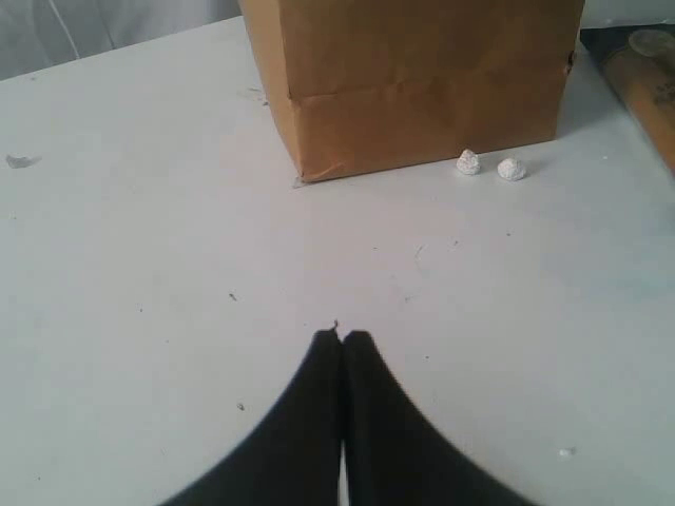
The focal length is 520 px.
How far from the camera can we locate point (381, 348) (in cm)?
28.9

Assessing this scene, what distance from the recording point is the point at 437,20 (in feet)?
1.103

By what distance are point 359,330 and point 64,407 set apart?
163mm

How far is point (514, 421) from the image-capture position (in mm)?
251

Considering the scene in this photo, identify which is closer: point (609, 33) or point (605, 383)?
point (605, 383)

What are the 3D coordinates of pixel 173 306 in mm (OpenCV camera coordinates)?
(-102, 48, 328)

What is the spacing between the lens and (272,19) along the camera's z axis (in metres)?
0.338

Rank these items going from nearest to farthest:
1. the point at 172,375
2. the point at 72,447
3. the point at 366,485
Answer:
the point at 366,485 < the point at 72,447 < the point at 172,375

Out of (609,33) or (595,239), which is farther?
(609,33)

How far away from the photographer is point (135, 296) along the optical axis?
0.337 metres

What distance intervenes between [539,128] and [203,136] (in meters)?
0.295

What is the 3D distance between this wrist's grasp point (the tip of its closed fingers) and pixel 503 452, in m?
0.158

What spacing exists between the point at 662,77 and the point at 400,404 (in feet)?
1.515

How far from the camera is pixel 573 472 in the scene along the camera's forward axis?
231mm

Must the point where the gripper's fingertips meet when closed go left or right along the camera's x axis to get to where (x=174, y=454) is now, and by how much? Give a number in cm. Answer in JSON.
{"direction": "left", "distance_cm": 7.9}

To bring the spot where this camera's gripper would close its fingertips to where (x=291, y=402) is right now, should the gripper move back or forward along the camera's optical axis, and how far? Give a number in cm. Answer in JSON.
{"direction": "back", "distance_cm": 3.5}

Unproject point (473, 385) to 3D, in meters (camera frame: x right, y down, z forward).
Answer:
(0.070, 0.080, 0.267)

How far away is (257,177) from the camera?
0.429 metres

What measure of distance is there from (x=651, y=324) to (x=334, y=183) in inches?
9.11

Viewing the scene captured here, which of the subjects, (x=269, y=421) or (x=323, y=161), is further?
(x=323, y=161)

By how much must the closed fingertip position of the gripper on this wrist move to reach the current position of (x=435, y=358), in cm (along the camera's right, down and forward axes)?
(5.2, 3.8, 16.2)

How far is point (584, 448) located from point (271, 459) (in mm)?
220

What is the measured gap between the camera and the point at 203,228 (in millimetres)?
385

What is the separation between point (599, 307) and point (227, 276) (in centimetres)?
22.7

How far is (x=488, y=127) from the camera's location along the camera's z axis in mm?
406

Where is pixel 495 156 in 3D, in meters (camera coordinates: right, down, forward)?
(0.129, -0.059, 0.420)

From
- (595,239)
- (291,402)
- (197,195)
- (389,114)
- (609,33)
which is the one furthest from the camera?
(609,33)
